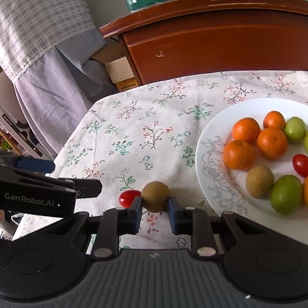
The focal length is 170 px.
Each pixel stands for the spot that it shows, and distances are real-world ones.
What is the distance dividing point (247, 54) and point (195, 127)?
0.614 ft

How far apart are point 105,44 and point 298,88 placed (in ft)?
2.066

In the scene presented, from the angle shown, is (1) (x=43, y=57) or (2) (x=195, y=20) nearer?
(2) (x=195, y=20)

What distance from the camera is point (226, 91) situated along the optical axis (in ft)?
0.875

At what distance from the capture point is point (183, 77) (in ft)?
1.083

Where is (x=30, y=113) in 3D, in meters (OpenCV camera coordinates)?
(-0.444, -0.150, 0.510)

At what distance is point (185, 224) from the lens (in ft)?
0.308

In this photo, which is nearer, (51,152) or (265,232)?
(265,232)

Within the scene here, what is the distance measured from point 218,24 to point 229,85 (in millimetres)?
115

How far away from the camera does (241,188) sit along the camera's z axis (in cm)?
15.2

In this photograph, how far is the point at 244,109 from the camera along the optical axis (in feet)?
0.703

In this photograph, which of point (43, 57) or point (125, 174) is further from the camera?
point (43, 57)

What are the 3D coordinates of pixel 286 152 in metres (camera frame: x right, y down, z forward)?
(0.148, -0.003, 0.157)

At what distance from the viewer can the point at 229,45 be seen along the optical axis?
254 millimetres

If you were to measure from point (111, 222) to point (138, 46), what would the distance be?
1.089 feet

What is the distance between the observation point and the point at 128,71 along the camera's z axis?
1.593ft

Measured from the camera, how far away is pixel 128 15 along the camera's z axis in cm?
24.2
